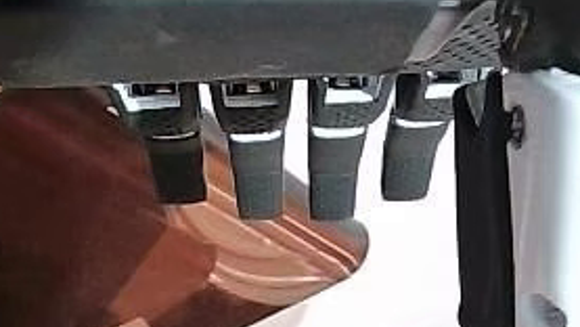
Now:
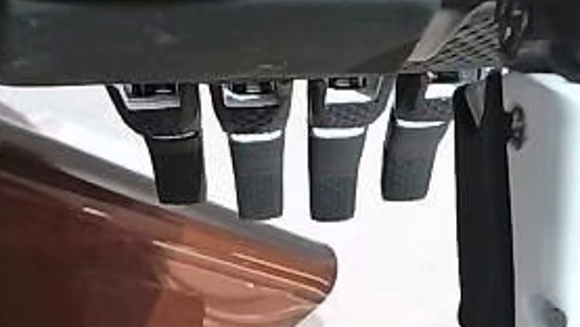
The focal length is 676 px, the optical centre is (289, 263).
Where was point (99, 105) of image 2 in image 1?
hidden
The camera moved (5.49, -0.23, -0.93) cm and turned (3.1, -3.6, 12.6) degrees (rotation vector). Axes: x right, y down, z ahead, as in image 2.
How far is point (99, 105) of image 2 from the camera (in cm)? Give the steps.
Match in image 1: hidden, so can't triangulate
Depth by eye ≈ 71.8 cm
